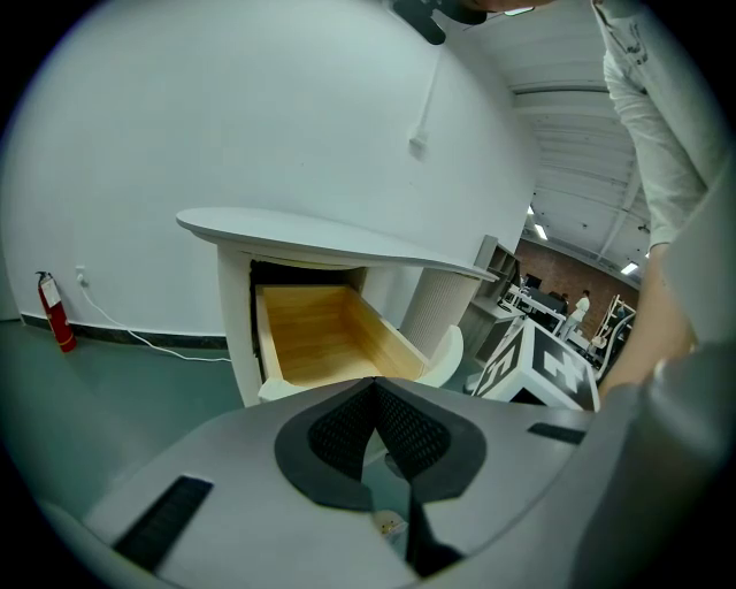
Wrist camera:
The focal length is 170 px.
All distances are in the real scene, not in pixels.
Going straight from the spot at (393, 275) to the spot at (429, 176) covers 632 millimetres.
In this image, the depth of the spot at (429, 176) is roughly 866 millimetres.
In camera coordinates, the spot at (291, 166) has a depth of 587 millimetres.
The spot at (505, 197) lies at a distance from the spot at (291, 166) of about 1761 millimetres.
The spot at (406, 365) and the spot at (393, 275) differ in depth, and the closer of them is the spot at (406, 365).
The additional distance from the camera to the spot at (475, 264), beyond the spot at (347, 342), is 1008 millimetres.
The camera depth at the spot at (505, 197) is 1246 millimetres.
